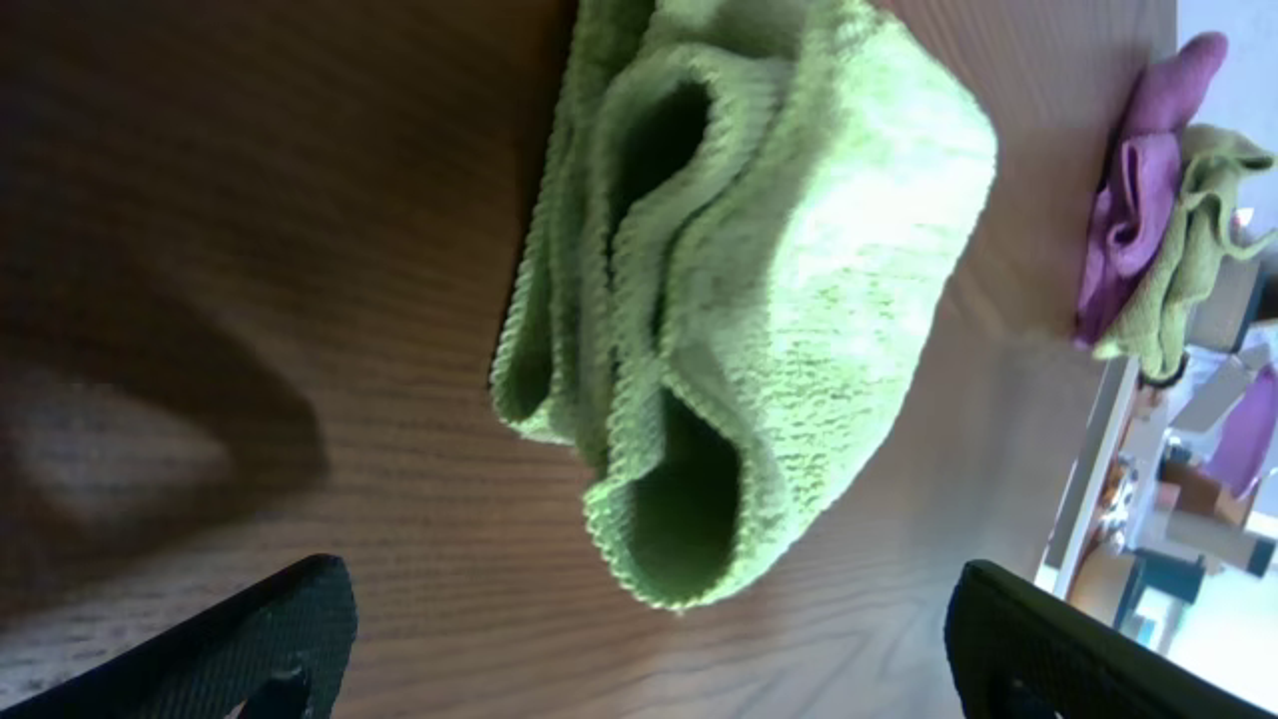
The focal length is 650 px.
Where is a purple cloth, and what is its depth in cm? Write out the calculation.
Position in the image: (1143, 180)
Edges: (1106, 174), (1172, 197)
Apparent size = √((1172 − 1106)² + (197 − 174)²) = 70 px
Real size ≈ 5.2 cm
Distance = focal length × real size / apparent size = 650 × 5.2 / 70 = 48.3 cm
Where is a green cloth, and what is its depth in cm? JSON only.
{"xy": [769, 158], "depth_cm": 9.2}
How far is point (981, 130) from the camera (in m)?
0.158
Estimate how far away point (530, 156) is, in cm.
12.5
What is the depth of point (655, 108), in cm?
9.0
